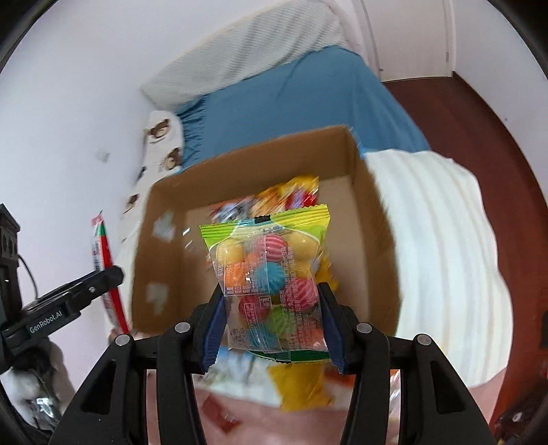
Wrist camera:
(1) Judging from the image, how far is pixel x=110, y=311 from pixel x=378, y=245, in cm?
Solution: 28.1 centimetres
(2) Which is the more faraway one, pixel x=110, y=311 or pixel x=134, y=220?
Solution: pixel x=134, y=220
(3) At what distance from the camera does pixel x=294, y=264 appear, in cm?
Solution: 10.2 centimetres
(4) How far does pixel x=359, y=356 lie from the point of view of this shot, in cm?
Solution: 6.2 centimetres
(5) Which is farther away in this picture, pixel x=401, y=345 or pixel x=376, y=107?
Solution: pixel x=376, y=107
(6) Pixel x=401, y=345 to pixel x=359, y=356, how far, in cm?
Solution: 2.1 centimetres
